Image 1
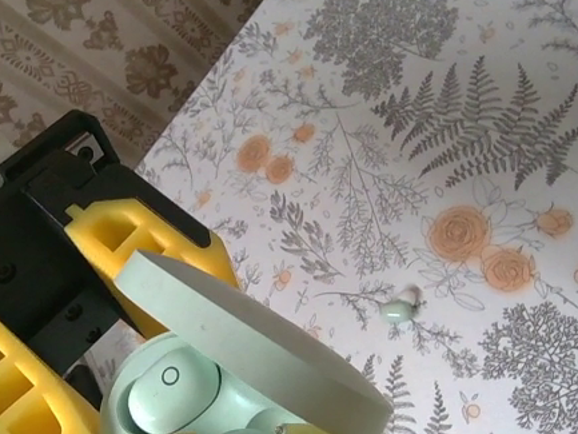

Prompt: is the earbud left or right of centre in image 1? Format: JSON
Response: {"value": "left"}

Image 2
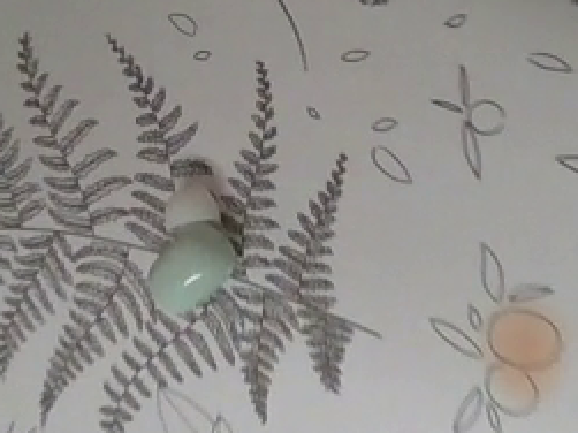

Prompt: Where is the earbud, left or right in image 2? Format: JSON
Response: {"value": "left"}

